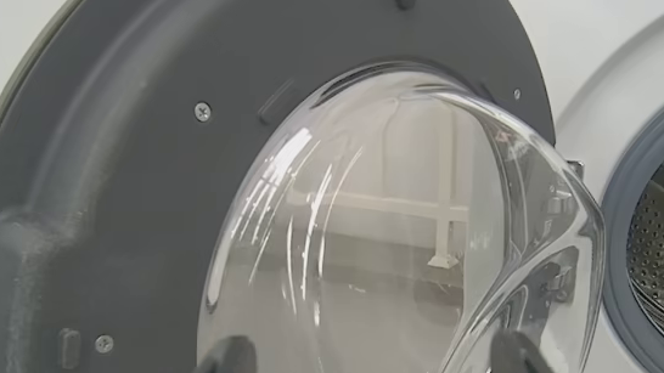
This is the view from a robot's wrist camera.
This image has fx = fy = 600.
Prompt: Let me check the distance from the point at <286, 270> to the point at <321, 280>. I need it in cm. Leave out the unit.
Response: 1.8

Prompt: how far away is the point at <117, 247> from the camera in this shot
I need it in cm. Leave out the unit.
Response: 25.0

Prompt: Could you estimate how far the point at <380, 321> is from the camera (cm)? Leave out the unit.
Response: 29.9

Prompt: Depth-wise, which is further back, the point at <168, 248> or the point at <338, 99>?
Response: point at <338, 99>

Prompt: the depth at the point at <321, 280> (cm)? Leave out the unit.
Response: 28.7

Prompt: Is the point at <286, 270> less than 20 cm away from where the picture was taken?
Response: No

